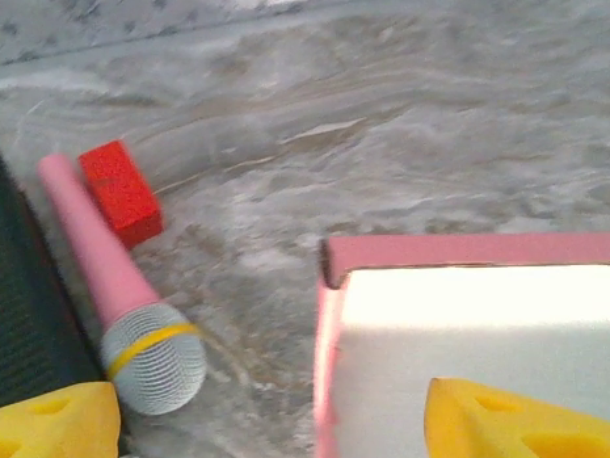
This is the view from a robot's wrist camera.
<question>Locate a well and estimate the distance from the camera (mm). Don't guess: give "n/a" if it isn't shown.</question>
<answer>n/a</answer>
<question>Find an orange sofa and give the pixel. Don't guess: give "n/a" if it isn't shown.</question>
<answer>n/a</answer>
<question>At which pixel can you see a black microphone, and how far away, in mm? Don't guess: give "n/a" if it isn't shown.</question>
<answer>n/a</answer>
